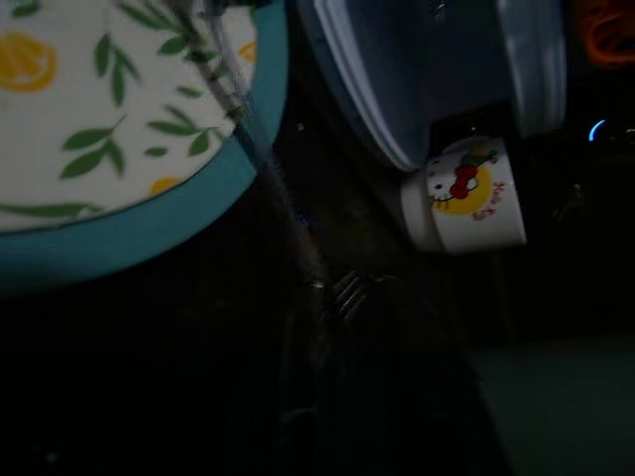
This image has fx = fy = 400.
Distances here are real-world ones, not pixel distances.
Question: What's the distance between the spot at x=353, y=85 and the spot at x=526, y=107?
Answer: 11.3 cm

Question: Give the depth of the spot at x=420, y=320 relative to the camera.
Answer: 7.7 cm

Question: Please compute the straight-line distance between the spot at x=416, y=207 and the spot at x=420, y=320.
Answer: 27.9 cm

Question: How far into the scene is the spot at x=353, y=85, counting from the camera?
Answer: 23.7 cm

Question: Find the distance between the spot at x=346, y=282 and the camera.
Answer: 10.1 cm

